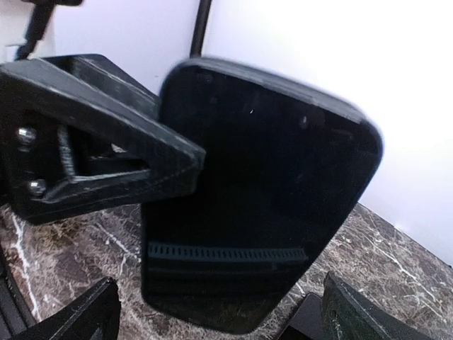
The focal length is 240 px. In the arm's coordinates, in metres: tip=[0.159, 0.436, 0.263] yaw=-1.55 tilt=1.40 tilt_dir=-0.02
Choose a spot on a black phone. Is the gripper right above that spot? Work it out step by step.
Black phone: at (293, 154)
Going straight down, the gripper lands: below the picture
Gap right in the picture ~ 0.011 m
Gap up in the picture ~ 0.020 m
Picture right, in the arm's axes = (cos(yaw), sin(yaw)) = (cos(-1.55), sin(-1.55)) = (0.021, -1.000)
Picture up, in the arm's axes = (-sin(yaw), cos(yaw)) = (1.000, 0.021)
Move = gap right * picture right + gap up * picture up = 0.011 * (0.021, -1.000) + 0.020 * (1.000, 0.021) = (0.020, -0.011) m
Target = tip + move = (0.159, 0.436) + (0.020, -0.011) = (0.179, 0.425) m
Length of the move = sqrt(0.020**2 + (-0.011)**2) = 0.023 m
Lined up (within 0.02 m)? 0.023 >= 0.02, so no
